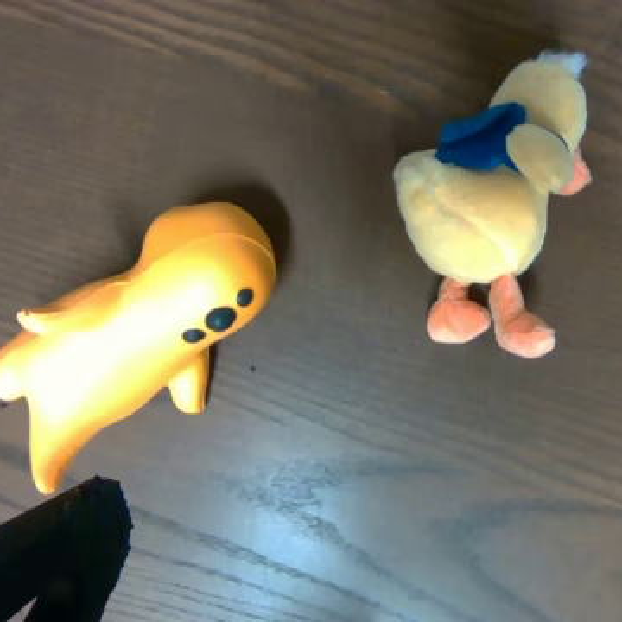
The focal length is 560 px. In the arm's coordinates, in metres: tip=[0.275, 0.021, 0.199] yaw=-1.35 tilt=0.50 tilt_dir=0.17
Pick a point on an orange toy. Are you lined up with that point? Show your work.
Orange toy: pixel (113, 344)
Spot straight below the gripper: (370, 390)
Gap right in the picture ≈ -0.112 m
Gap up in the picture ≈ 0.025 m
Picture right, in the arm's axes = (cos(yaw), sin(yaw)) = (cos(-1.35), sin(-1.35)) = (0.219, -0.976)
Picture up, in the arm's axes = (-sin(yaw), cos(yaw)) = (0.976, 0.219)
Move = gap right * picture right + gap up * picture up = -0.112 * (0.219, -0.976) + 0.025 * (0.976, 0.219) = (0.000, 0.115) m
Goal = tip + move = (0.275, 0.021) + (0.000, 0.115) = (0.275, 0.136) m
Distance to move = sqrt(0.000^2 + 0.115^2) = 0.115 m
Lined up (within 0.02 m)? 0.115 >= 0.02, so no
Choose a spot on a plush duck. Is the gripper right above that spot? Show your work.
Plush duck: pixel (477, 184)
Spot straight below the gripper: (370, 390)
Gap right in the picture ≈ 0.045 m
Gap up in the picture ≈ 0.096 m
Picture right, in the arm's axes = (cos(yaw), sin(yaw)) = (cos(-1.35), sin(-1.35)) = (0.219, -0.976)
Picture up, in the arm's axes = (-sin(yaw), cos(yaw)) = (0.976, 0.219)
Move = gap right * picture right + gap up * picture up = 0.045 * (0.219, -0.976) + 0.096 * (0.976, 0.219) = (0.104, -0.023) m
Goal = tip + move = (0.275, 0.021) + (0.104, -0.023) = (0.379, -0.002) m
Distance to move = sqrt(0.104^2 + (-0.023)^2) = 0.107 m
Lined up (within 0.02 m)? 0.107 >= 0.02, so no
